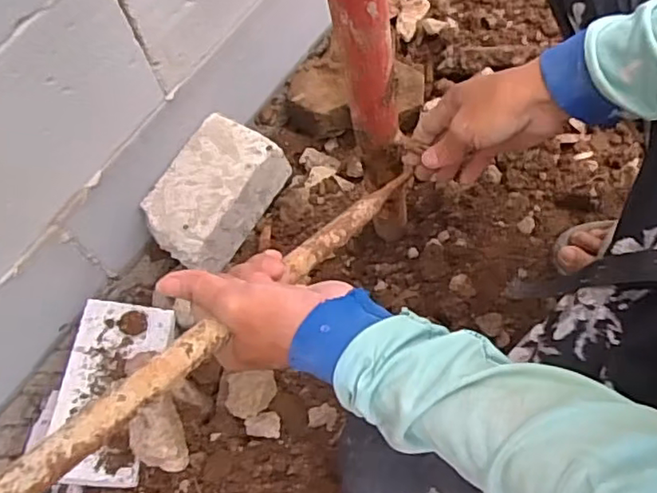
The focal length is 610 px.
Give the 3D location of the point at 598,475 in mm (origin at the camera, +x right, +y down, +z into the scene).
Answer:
(123, 105, 270)

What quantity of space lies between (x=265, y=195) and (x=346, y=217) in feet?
1.04

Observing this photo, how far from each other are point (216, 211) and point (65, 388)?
25.7cm

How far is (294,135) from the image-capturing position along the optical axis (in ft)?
2.97

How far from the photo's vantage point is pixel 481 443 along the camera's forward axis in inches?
12.11

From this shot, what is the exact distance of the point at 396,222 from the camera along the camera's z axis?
789mm

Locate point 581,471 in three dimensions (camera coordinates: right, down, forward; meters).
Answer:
(0.117, 0.104, 0.274)

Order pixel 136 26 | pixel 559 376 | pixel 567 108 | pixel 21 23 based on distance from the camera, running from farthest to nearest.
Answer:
pixel 136 26 → pixel 21 23 → pixel 567 108 → pixel 559 376

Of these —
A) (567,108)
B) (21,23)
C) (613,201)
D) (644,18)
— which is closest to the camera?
(644,18)

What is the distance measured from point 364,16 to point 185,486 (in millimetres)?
488

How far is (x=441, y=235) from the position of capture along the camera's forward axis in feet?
2.35

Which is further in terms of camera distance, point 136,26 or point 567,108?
point 136,26

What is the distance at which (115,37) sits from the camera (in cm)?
58.7

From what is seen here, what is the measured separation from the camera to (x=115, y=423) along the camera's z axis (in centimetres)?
32.6

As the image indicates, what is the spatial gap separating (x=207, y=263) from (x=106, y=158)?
0.18 m

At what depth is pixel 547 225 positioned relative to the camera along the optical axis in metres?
0.73

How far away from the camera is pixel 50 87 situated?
0.55 m

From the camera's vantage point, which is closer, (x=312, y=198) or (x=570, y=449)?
(x=570, y=449)

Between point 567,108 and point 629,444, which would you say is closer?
point 629,444

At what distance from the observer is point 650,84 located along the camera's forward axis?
1.287ft

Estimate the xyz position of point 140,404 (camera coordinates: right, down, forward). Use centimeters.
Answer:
(-10.2, 8.6, 33.8)

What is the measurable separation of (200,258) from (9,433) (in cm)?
31.1

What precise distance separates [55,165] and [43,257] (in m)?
0.11
